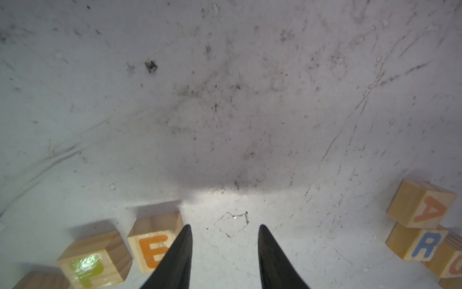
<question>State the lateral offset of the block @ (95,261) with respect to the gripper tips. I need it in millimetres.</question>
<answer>82 mm to the left</answer>
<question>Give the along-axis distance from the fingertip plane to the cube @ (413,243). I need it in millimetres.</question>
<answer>18 mm</answer>
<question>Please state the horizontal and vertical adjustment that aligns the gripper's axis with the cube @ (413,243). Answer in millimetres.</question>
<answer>147 mm to the right / 36 mm down</answer>
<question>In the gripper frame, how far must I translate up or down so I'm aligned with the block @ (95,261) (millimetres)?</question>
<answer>19 mm down</answer>
